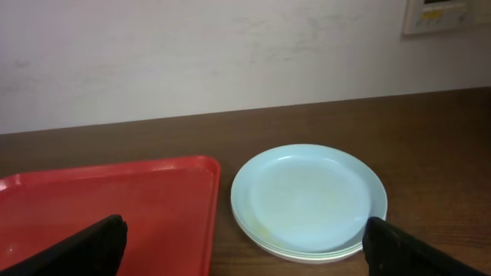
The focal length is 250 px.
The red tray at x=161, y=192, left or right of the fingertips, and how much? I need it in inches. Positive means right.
-5.0
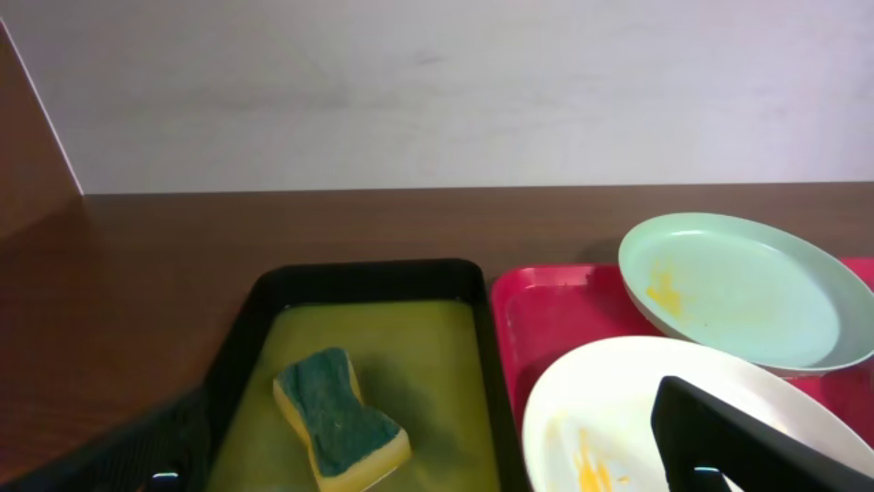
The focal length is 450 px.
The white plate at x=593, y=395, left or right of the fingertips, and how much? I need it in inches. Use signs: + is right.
+4.1
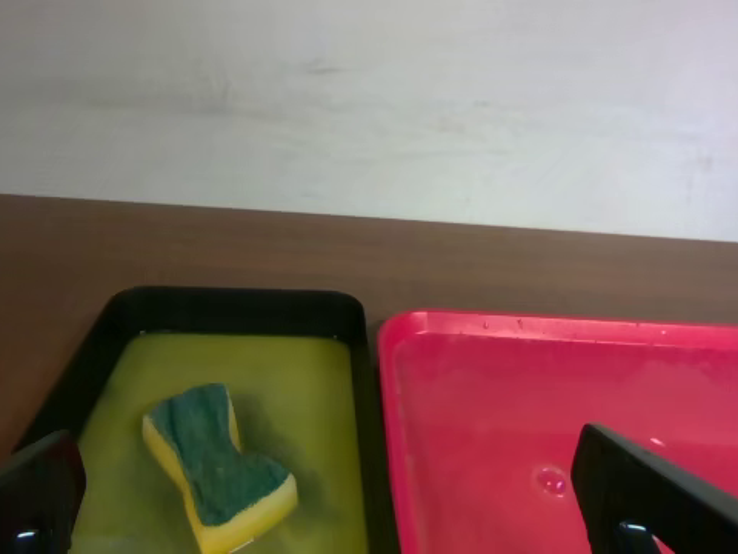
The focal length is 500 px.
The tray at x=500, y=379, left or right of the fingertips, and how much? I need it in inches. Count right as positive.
+4.9
